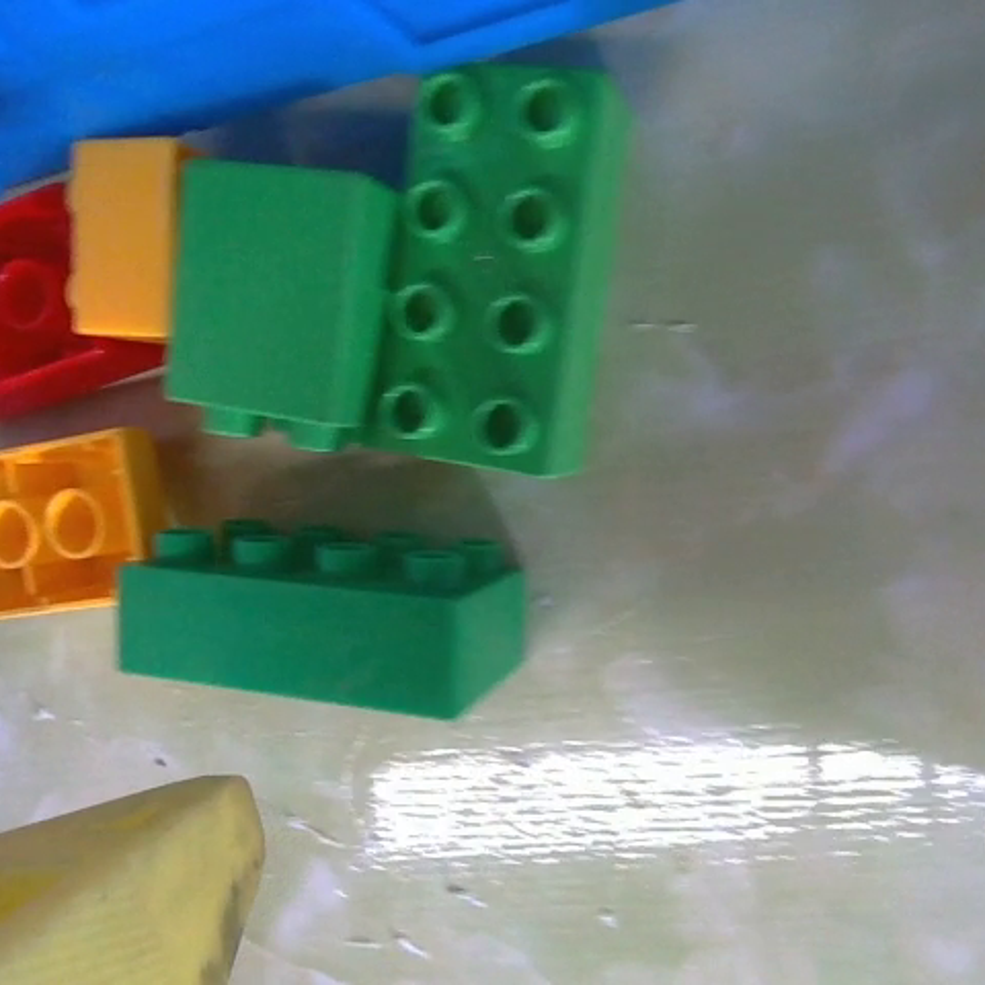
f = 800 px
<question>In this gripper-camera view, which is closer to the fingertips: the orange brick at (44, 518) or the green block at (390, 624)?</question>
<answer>The green block</answer>
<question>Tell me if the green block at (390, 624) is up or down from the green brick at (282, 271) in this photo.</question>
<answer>Down</answer>
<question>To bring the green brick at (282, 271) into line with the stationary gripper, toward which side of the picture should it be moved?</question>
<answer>Right</answer>
